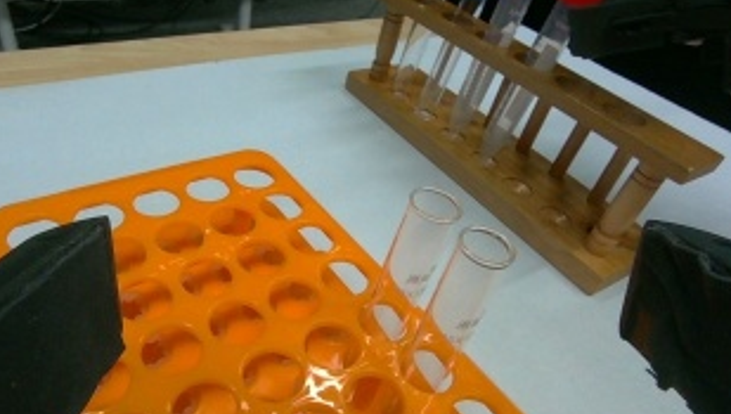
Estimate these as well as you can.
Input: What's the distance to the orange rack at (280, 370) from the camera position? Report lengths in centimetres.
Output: 15.8 centimeters
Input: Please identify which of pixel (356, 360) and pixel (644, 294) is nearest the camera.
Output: pixel (644, 294)
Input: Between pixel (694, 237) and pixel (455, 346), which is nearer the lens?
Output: pixel (694, 237)
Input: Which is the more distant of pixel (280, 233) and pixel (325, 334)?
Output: pixel (280, 233)
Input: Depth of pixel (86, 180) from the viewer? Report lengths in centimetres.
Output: 26.9 centimeters
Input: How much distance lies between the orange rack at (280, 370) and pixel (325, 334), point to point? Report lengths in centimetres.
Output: 2.1 centimeters
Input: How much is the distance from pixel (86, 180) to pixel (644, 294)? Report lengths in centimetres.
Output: 27.2 centimeters
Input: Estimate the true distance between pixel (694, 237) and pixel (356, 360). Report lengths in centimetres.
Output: 10.9 centimeters
